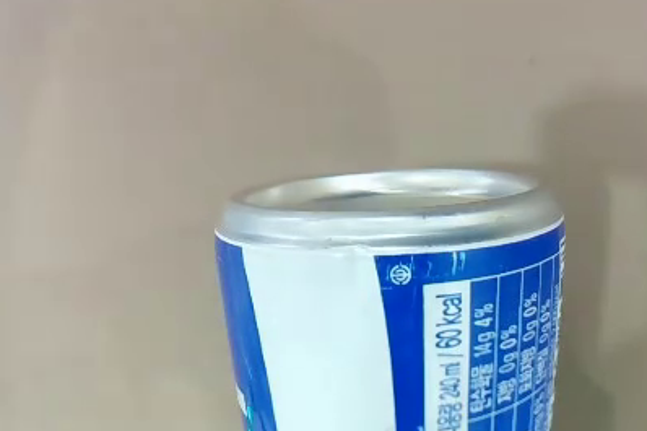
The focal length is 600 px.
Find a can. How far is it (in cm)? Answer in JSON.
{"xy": [392, 298], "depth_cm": 7.2}
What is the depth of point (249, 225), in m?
0.078
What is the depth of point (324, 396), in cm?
7.8
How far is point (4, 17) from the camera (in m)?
0.196
